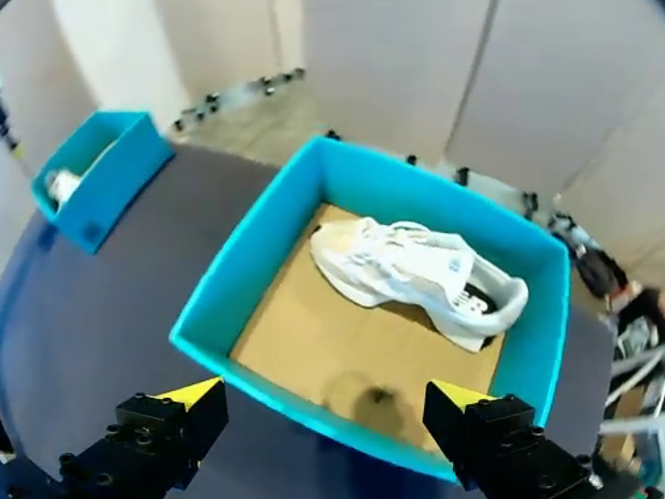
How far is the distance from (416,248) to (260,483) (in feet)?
1.190

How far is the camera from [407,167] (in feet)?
1.057

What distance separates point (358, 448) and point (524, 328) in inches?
10.93

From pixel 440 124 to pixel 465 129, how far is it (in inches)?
5.18

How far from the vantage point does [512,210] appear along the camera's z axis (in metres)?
1.455

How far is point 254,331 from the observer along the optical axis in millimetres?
360

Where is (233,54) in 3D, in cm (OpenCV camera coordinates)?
(-77.9, -163.3, 176.4)

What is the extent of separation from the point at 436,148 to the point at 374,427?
55.92 inches

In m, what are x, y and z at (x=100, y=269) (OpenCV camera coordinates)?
(-0.472, 0.023, 0.420)

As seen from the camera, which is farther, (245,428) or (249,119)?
(249,119)

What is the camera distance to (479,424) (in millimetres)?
64

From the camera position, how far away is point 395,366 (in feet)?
1.093

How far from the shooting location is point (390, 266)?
11.56 inches

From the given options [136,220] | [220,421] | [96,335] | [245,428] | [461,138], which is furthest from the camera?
[461,138]

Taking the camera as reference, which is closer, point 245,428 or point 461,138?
point 245,428

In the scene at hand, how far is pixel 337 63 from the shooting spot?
1132 mm

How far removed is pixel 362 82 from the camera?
118.5 centimetres

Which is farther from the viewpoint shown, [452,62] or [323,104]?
[323,104]

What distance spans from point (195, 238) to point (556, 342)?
1.791 feet

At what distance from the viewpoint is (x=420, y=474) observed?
0.260 metres

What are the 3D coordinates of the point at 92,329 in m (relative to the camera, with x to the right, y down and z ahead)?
(-0.449, 0.133, 0.358)

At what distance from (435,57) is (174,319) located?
127.8 centimetres

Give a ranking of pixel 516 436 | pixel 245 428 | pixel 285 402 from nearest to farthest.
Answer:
pixel 516 436 < pixel 285 402 < pixel 245 428
